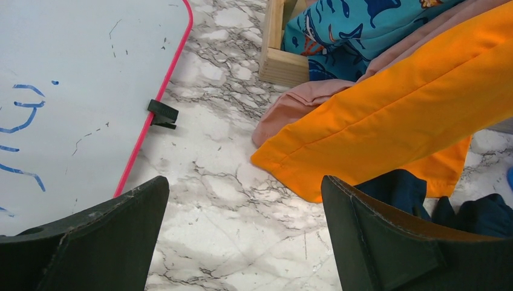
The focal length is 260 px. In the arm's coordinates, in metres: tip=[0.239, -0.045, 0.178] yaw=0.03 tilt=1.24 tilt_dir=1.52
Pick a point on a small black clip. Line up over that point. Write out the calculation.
Small black clip: pixel (166, 113)
Spot straight below the gripper: (220, 214)
Error right in the picture ≈ -0.066 m
Error up in the picture ≈ 0.098 m
Picture right, in the arm's axes = (cos(yaw), sin(yaw)) = (cos(0.03), sin(0.03)) = (1.000, 0.030)
Picture up, in the arm's axes = (-sin(yaw), cos(yaw)) = (-0.030, 1.000)
Move = error right × picture right + error up × picture up = -0.066 × (1.000, 0.030) + 0.098 × (-0.030, 1.000) = (-0.069, 0.096) m
Goal = tip + move = (0.239, -0.045) + (-0.069, 0.096) = (0.170, 0.051) m
Distance to move = √((-0.069)² + 0.096²) = 0.118 m
Lined up before moving (within 0.02 m)? 0.118 ≥ 0.02, so no
